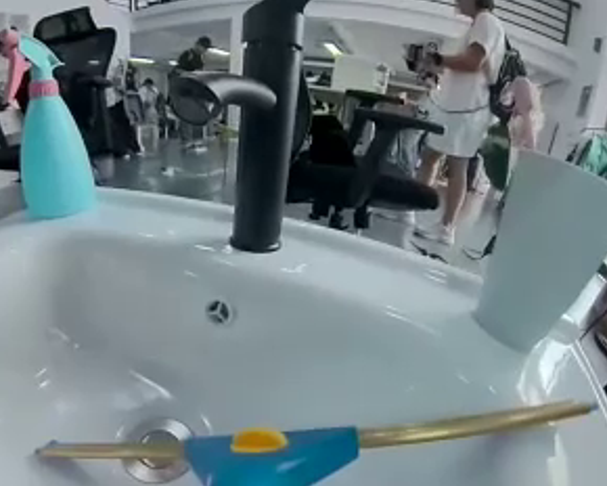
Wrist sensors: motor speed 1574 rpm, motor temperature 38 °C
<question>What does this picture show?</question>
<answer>A white sink with a black tap, a teal spray bottle on the left and a pale cup on the right, seen past a blue and gold gripper, with office chairs and people in a large room behind.</answer>
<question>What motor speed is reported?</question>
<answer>1574 rpm</answer>
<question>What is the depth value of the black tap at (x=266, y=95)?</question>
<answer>212 millimetres</answer>
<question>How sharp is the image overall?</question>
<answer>Rather soft and slightly blurry</answer>
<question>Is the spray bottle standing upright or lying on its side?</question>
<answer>Standing upright</answer>
